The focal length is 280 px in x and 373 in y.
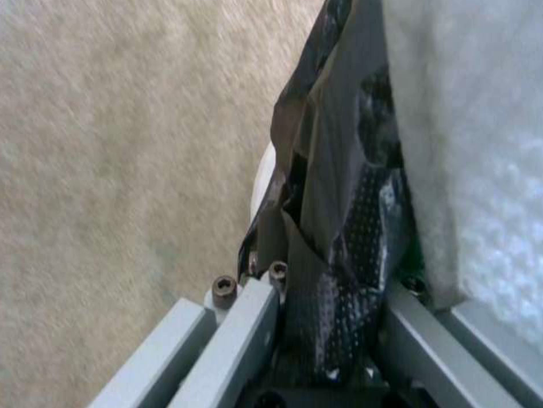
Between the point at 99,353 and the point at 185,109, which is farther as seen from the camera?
the point at 185,109

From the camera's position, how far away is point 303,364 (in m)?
0.077

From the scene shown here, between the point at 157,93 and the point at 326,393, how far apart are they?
1.163 feet

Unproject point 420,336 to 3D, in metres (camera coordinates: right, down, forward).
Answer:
(0.037, 0.024, 0.069)

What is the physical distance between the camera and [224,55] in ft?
1.295

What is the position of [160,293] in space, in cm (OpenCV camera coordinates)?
(-13.5, 8.2, 34.3)

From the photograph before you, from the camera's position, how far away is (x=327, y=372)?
0.243ft

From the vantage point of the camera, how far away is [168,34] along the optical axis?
1.186ft

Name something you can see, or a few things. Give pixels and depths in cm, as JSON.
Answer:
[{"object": "carpet", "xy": [111, 168], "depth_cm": 32.6}]

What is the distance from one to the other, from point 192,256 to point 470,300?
0.326 metres

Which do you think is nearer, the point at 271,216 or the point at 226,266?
the point at 271,216

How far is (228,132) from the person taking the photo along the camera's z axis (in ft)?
1.287

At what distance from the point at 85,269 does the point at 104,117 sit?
0.131m

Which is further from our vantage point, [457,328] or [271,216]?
[271,216]

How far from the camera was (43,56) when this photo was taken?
302 millimetres

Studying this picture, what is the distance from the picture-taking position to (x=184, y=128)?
365 mm

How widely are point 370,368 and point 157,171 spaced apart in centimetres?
32.4

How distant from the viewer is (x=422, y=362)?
6.7 centimetres
